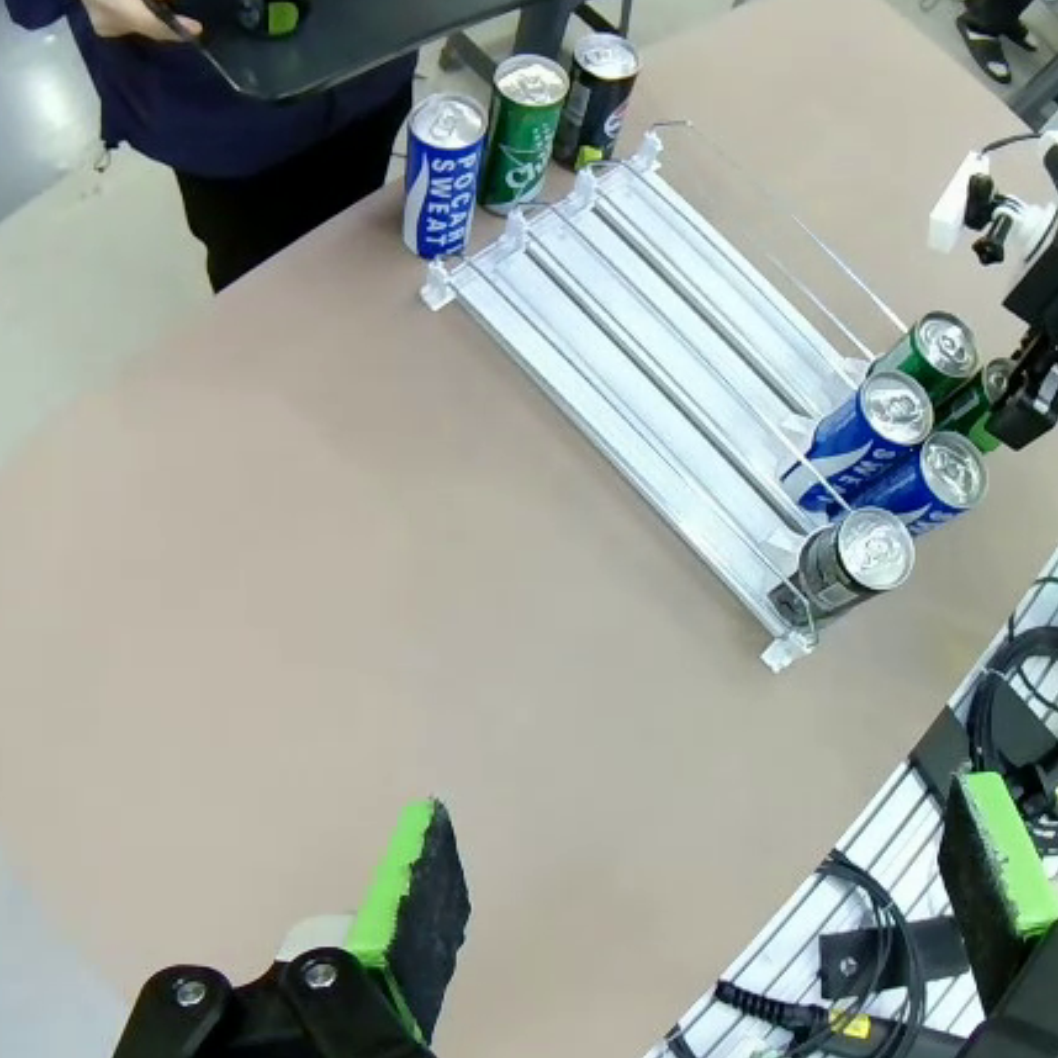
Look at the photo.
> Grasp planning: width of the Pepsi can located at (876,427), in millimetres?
50 mm
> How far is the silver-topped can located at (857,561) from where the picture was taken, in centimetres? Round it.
52 cm
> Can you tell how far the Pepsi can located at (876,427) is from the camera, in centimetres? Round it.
53 cm
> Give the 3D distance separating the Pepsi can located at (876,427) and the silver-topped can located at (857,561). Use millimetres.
84 mm
